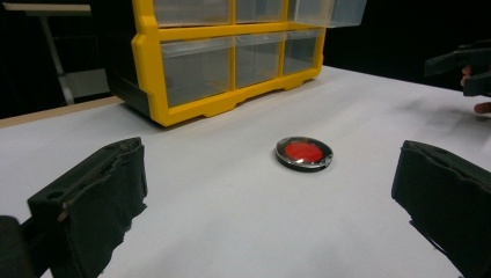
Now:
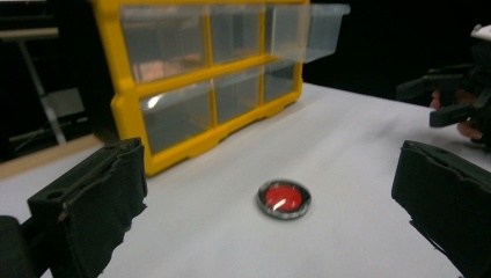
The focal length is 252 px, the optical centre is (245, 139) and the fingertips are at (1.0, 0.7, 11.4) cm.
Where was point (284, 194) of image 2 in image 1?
[304, 148]
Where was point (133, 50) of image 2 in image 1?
out of view
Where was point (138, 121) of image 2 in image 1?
[158, 64]
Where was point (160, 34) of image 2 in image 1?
out of view
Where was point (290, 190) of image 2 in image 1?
[310, 145]
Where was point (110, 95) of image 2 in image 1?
[131, 34]
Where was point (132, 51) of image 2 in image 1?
out of view
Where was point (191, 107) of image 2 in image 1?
[209, 69]
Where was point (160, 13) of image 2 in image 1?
out of view
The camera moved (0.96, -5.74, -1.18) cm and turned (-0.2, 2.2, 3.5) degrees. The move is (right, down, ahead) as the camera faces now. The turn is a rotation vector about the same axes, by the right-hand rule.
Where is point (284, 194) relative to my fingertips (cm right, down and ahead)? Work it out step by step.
In image 1: (304, 148)
Lens distortion: small
With the camera's turn undone = (304, 148) rotated by (0.2, -2.2, -3.5) degrees = (294, 144)
Parallax in y = 144 - 194 = -50 px
Pixels from centre = 144 - 139 = 5 px
Depth = (focal length × move down - pixels from centre × move ahead) / parallax = (252 × (-5.74) - 5 × (-1.18)) / (-50) = (-1446.48 - (-5.9)) / (-50) = -1440.58 / (-50) = 28.8 cm
Right of the camera = (x - centre x) × depth / focal length = (284 - 245) × 28.8 / 252 = 4.5 cm
Down from the camera = (y - centre y) × depth / focal length = (194 - 139) × 28.8 / 252 = 6.3 cm
Offset = (right, down, depth) - fingertips = (4.5, 6.3, 28.8) - (1.0, 0.7, 11.4) = (3.5, 5.6, 17.4) cm
Between the fingers? no
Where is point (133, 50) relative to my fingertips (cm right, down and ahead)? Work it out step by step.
In image 1: out of view, so can't triangulate
Estimated depth ≈ 27.3 cm
Right of the camera = (x - centre x) × depth / focal length = (133 - 245) × 27.3 / 252 = -12.1 cm
Down from the camera = (y - centre y) × depth / focal length = (50 - 139) × 27.3 / 252 = -9.6 cm
Offset = (right, down, depth) - fingertips = (-12.1, -9.6, 27.3) - (1.0, 0.7, 11.4) = (-13.1, -10.3, 15.9) cm
Between the fingers? no
